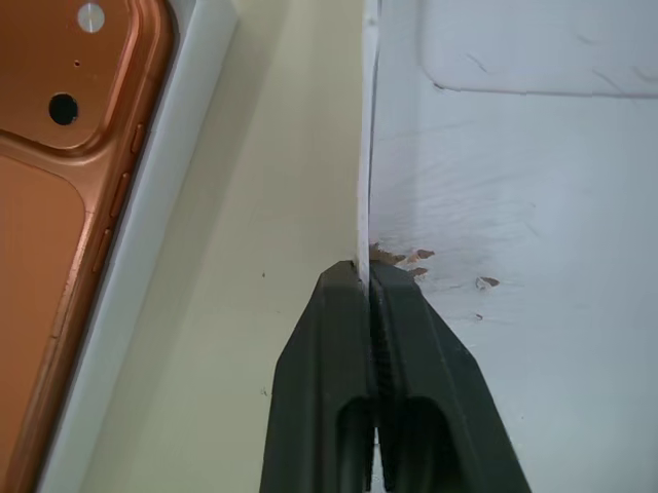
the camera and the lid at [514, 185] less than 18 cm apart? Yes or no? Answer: Yes
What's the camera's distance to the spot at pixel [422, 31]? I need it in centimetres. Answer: Approximately 10.2 cm
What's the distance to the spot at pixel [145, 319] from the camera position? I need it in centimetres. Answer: Approximately 11.7 cm
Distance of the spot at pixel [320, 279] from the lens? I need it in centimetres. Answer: Approximately 8.1 cm
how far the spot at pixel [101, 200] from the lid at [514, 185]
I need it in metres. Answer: Approximately 0.101 m
